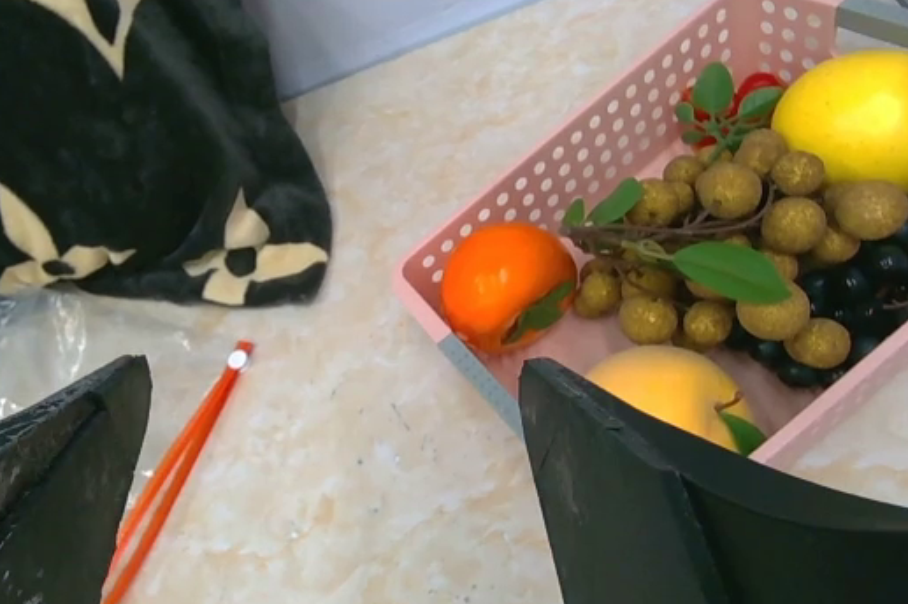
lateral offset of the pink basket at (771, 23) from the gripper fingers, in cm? 26.2cm right
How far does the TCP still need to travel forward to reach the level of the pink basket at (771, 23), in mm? 305mm
